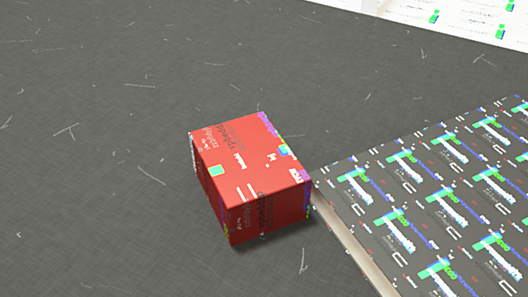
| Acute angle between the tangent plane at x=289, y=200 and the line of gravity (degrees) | 0 |
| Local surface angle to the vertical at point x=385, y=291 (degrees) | 1 |
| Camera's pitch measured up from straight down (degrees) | 47 |
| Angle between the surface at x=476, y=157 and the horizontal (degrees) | 0 |
